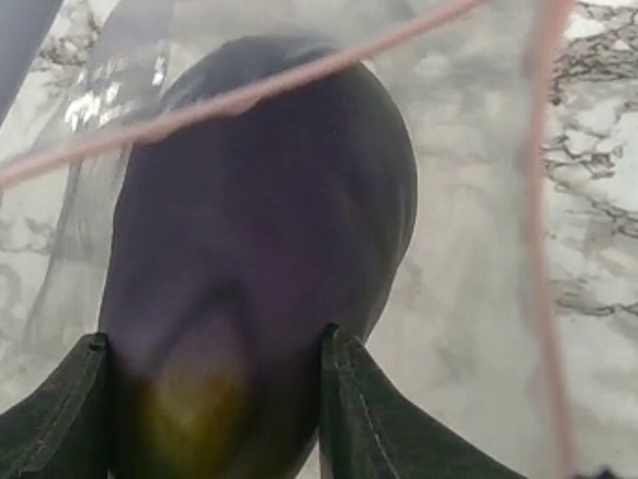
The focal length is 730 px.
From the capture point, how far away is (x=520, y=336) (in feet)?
0.986

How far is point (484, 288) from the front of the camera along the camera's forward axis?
31.4 centimetres

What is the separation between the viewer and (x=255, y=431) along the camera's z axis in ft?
0.418

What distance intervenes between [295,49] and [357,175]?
0.132 ft

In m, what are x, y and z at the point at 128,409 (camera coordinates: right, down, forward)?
(-0.034, 0.030, 0.126)

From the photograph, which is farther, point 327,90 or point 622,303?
point 622,303

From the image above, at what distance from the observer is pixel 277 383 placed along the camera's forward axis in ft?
0.434

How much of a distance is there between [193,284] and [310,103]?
55 mm

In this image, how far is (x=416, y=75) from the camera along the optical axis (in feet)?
1.207

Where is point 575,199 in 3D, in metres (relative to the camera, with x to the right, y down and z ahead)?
(0.105, -0.016, 0.308)

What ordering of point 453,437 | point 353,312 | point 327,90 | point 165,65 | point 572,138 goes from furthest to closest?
point 165,65
point 572,138
point 327,90
point 353,312
point 453,437

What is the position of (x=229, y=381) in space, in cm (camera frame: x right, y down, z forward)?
(-1.6, 2.5, 12.6)

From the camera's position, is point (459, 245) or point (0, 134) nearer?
point (459, 245)

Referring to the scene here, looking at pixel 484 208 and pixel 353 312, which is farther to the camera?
pixel 484 208

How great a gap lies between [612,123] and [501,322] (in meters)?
0.094

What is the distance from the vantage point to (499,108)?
33.9cm

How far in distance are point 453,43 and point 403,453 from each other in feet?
1.004

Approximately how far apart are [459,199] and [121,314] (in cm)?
22.6

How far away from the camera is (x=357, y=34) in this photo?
39.6 centimetres

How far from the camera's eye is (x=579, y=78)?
1.066ft

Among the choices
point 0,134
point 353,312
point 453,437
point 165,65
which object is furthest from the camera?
point 0,134

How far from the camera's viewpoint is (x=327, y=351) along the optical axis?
5.37 inches

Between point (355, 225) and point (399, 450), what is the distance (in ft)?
0.245
